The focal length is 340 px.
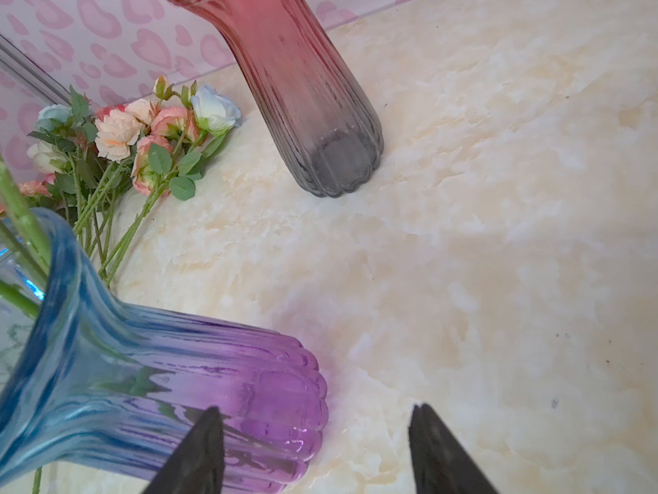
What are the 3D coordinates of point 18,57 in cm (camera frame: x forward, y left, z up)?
(63.9, 61.9, 35.4)

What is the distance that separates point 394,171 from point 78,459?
30.3 cm

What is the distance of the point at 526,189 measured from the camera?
28.4cm

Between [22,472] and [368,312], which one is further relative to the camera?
[368,312]

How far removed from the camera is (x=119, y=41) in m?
0.595

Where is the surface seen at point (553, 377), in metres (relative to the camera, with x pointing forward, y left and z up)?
(0.229, -0.142, -0.077)

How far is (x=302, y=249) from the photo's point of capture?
34.7 centimetres

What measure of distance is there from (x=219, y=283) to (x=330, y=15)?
1.348 ft

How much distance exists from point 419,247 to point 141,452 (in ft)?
0.766

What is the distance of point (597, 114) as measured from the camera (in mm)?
287

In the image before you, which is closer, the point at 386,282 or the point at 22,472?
the point at 22,472

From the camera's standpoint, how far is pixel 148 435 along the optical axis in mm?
152

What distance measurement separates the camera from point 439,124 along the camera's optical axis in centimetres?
34.5

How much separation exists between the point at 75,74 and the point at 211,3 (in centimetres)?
69.0

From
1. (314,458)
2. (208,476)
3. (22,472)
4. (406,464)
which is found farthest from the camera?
(314,458)

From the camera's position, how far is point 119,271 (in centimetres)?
45.1

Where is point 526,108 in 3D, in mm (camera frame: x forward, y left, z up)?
(314, -178, 118)

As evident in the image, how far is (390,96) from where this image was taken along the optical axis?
1.274ft

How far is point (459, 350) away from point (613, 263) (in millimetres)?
116

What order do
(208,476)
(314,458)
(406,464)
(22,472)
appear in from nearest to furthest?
(208,476), (22,472), (406,464), (314,458)

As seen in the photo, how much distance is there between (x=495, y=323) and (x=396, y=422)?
0.097 metres

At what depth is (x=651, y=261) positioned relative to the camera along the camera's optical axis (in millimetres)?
234

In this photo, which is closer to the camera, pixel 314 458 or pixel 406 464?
pixel 406 464
